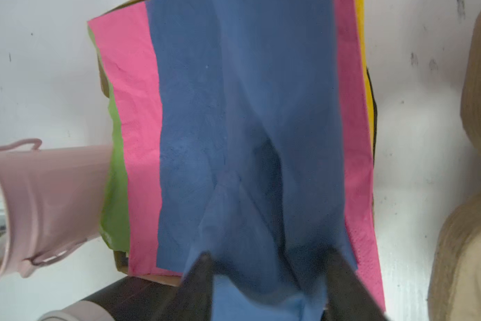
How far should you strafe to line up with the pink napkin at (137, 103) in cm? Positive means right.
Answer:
-9.4
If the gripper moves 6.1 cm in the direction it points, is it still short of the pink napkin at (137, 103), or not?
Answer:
yep
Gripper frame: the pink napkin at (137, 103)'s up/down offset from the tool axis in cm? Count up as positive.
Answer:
+2.0
